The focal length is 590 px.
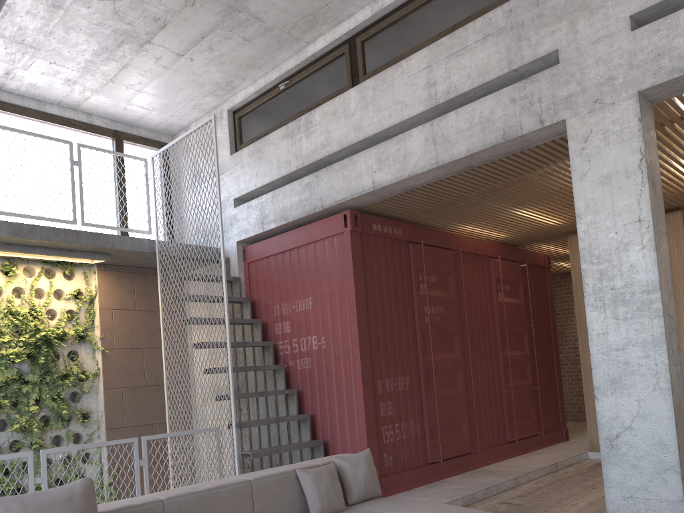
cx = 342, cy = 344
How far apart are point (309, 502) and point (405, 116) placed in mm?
3729

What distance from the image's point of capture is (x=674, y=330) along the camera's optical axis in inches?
166

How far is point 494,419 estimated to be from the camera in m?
8.06

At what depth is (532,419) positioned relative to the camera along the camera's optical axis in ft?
28.8

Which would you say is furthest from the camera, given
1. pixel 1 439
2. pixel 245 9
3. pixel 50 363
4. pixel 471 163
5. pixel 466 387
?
pixel 466 387

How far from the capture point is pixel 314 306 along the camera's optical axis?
668 centimetres

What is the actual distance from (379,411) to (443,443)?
119 centimetres

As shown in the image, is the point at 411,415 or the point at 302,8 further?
the point at 411,415

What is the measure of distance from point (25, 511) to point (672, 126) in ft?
17.6

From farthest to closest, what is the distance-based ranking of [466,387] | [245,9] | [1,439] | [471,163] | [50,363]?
1. [466,387]
2. [50,363]
3. [1,439]
4. [245,9]
5. [471,163]

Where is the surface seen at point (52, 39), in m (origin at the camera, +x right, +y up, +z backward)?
(-3.00, 3.16, -6.06)

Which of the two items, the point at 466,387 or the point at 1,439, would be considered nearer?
the point at 1,439

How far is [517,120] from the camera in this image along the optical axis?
4.79m

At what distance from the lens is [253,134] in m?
7.40

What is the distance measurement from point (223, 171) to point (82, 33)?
2220mm

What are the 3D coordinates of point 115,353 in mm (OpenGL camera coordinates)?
(-2877, -113, -7431)

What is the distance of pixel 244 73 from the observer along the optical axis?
700cm

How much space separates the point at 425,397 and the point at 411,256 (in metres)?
1.68

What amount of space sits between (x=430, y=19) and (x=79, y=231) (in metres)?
4.24

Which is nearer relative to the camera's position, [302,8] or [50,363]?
[302,8]

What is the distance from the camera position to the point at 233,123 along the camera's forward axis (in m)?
7.67

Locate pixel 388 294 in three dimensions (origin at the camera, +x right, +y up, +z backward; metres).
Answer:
(0.53, 0.57, -6.66)

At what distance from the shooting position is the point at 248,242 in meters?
7.61
